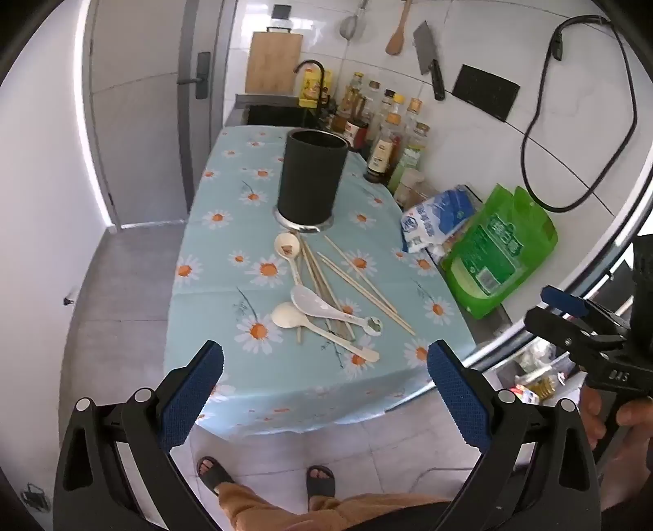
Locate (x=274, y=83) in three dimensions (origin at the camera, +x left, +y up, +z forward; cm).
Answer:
(27.6, 97.8, 100.9)

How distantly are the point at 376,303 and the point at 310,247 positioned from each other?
14.8 cm

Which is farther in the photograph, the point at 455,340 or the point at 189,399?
the point at 455,340

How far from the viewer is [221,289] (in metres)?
0.338

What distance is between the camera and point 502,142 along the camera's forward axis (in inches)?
13.28

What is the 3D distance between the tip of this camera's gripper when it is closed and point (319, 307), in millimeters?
206

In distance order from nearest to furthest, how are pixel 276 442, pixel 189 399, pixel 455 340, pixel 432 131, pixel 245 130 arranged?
pixel 189 399 → pixel 455 340 → pixel 432 131 → pixel 245 130 → pixel 276 442

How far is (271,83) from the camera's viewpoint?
1001 millimetres

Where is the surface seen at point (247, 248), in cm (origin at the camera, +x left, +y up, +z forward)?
(13.2, 4.0, 39.8)

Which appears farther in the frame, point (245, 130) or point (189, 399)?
point (245, 130)

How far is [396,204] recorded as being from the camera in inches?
23.12

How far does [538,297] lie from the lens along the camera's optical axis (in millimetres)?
310

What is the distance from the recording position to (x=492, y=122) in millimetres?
345

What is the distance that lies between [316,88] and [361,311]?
120.2 cm

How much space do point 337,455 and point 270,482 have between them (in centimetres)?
32.7

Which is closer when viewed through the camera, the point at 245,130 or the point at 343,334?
the point at 343,334

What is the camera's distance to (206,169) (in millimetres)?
539

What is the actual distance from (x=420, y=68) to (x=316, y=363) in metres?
0.749

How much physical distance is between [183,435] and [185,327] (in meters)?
0.261

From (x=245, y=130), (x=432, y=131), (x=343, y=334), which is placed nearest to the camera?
(x=343, y=334)

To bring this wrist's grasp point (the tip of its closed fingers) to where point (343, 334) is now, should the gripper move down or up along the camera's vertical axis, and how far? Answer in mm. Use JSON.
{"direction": "down", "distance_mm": 48}

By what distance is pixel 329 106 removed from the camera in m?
1.067

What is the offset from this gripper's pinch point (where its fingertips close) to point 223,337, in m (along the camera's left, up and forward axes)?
(0.132, -0.046, 0.163)

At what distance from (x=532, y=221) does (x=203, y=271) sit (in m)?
0.513

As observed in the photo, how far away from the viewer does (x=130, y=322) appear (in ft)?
3.488

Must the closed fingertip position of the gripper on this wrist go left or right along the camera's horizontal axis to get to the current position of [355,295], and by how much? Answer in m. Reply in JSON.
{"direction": "right", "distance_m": 0.042}

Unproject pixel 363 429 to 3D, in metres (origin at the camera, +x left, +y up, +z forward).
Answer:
(-0.164, -0.732, 1.015)
